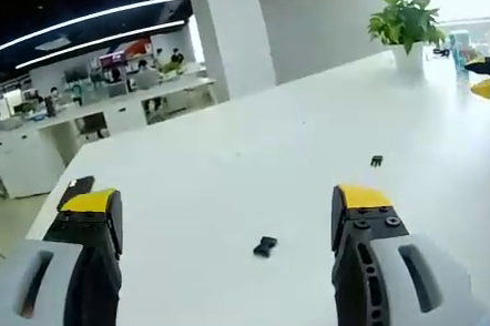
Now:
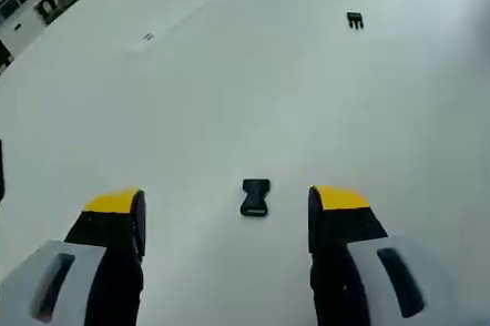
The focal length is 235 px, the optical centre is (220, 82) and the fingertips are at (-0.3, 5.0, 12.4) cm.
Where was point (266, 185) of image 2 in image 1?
[275, 242]
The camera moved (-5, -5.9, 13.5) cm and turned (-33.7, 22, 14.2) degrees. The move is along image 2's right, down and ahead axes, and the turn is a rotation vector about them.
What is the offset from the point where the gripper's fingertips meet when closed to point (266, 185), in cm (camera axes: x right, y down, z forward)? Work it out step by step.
In image 1: (275, 242)
Lens distortion: too large to triangulate
Depth ≈ 16.1 cm
Right of the camera ≈ 3.5 cm
Down from the camera ≈ 7.7 cm
From the fingertips = (right, down, depth) - fingertips = (3.5, 7.7, 16.1) - (-0.3, 5.0, 12.4) = (3.8, 2.7, 3.7) cm
Is that point where the fingertips would close? no
